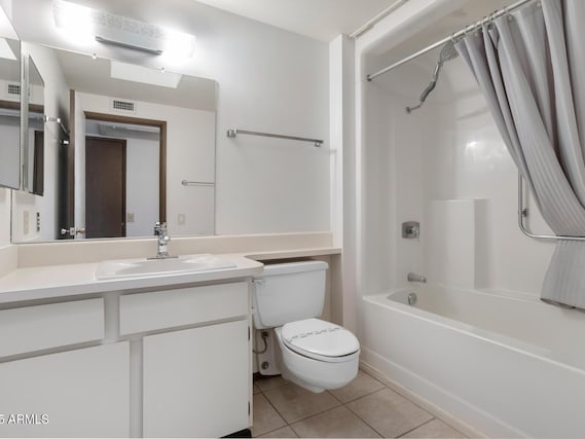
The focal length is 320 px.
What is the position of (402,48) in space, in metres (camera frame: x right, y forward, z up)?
(0.81, 2.34, 1.25)

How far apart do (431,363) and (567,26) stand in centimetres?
165

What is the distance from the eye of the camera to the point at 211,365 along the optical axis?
136 cm

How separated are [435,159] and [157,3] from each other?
2211 mm

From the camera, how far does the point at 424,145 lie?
2601 millimetres

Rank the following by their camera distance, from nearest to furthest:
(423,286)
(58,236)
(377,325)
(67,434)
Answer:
(67,434) → (58,236) → (377,325) → (423,286)

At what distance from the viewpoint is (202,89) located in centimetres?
191

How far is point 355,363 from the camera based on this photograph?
147 centimetres

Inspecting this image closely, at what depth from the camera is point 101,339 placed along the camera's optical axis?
117cm

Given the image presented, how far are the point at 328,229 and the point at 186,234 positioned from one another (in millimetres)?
983

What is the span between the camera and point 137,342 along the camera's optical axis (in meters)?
1.25

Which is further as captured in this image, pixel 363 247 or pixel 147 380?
pixel 363 247

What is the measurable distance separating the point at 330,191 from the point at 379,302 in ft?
2.74

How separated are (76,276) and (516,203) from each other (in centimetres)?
257

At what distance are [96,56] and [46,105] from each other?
14.0 inches

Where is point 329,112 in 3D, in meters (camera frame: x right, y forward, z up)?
(0.27, 2.33, 0.78)

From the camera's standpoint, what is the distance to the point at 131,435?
1.24 metres

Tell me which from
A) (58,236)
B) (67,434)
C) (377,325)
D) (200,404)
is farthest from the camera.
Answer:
(377,325)

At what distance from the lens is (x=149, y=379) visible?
4.11 feet

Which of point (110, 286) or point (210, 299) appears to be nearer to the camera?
point (110, 286)

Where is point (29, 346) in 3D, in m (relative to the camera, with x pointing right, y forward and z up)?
(-0.84, 1.06, -0.41)

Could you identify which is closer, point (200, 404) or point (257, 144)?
point (200, 404)

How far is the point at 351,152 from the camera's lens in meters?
2.25
